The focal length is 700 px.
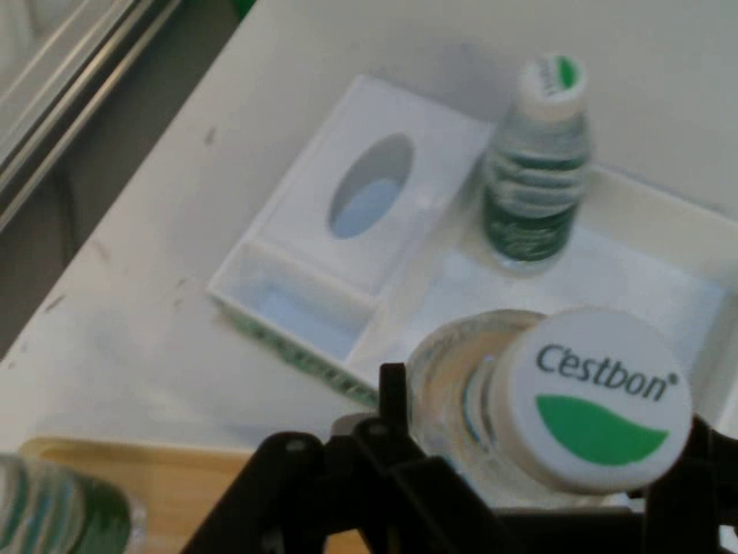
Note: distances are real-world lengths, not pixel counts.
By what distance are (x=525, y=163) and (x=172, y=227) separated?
0.31 meters

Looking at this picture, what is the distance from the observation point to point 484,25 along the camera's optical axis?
0.61 m

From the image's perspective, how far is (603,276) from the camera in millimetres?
497

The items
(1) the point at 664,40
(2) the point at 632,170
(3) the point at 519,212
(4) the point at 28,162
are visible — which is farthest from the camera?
(4) the point at 28,162

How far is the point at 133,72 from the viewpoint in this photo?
2.474 ft

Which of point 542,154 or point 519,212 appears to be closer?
point 542,154

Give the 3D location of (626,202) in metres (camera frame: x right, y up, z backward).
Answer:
(0.168, 0.048, -0.459)

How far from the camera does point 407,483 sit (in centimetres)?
10.8

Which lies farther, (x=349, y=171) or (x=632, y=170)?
(x=632, y=170)

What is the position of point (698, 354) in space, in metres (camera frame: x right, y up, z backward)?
(0.217, -0.052, -0.466)

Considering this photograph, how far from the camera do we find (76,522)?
371 mm

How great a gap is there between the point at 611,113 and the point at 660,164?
0.189 ft

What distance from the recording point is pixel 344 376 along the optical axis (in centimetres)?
42.9

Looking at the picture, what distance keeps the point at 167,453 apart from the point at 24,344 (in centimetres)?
15.5

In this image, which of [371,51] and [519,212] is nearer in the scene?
[519,212]

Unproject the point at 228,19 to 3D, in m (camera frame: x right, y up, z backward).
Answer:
(-0.173, 0.316, -0.862)

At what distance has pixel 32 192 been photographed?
680 millimetres

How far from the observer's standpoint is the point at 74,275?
55.8cm

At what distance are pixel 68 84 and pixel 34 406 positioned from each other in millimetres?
330

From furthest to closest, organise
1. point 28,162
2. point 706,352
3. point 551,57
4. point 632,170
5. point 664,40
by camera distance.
point 28,162, point 664,40, point 632,170, point 706,352, point 551,57

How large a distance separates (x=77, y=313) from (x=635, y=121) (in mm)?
459

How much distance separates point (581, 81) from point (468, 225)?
0.19 metres

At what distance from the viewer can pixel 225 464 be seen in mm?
474
